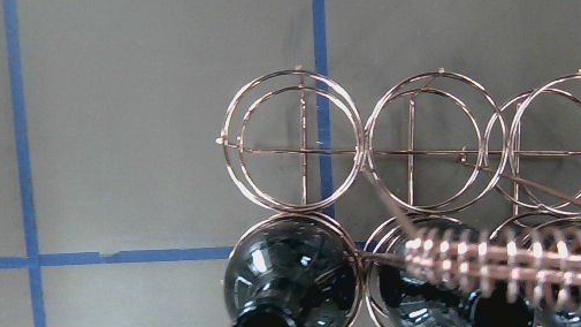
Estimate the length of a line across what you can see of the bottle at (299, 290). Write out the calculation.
Real size ~ 7.2 cm
Edge pixels: (226, 301), (359, 281)
Size in pixels = sqrt((359 - 226)**2 + (301 - 281)**2) = 134 px
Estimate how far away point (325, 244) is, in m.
0.28
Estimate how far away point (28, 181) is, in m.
0.43
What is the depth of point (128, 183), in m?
0.43
